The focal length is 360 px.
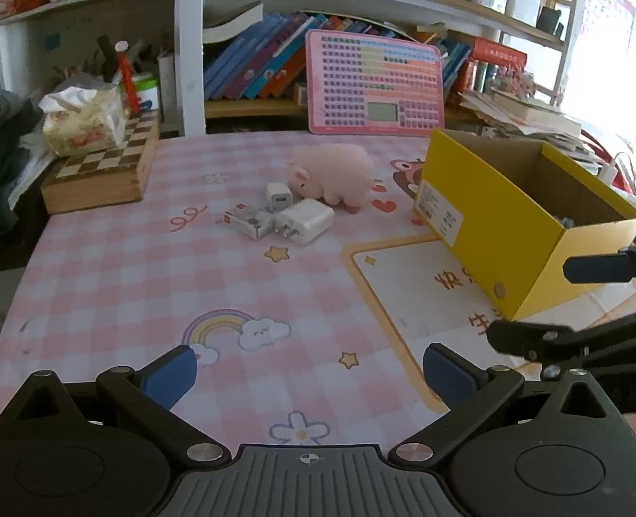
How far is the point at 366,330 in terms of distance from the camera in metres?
0.303

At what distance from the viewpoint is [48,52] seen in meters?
0.593

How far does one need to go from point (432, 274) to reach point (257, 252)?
0.188 meters

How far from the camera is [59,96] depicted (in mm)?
379

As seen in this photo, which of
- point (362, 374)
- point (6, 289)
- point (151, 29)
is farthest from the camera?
point (151, 29)

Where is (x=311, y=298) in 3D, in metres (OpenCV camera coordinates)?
(-0.006, 0.037, 0.327)

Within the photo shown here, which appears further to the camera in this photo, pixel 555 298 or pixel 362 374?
pixel 555 298

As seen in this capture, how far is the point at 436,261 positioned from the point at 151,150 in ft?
1.481

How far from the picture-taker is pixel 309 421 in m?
0.233

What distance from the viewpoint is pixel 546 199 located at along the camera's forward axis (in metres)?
0.481

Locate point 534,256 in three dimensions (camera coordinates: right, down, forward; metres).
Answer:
(0.196, -0.002, 0.281)

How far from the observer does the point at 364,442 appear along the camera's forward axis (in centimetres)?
22.4

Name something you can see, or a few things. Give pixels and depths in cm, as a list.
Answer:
- brown-and-cream chequered board (104,166): 39.9 cm
- chargers (305,221): 37.6 cm
- rainbow (219,329): 28.8 cm
- pink-and-white checked cloth (118,276): 32.0 cm
- plush pig (334,173): 42.4 cm

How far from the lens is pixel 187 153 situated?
55.1 centimetres

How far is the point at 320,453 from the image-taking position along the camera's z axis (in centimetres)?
6.0

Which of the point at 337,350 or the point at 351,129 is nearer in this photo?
the point at 337,350

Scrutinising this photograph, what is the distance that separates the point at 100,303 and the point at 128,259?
0.066 m

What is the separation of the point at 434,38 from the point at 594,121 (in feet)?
3.661
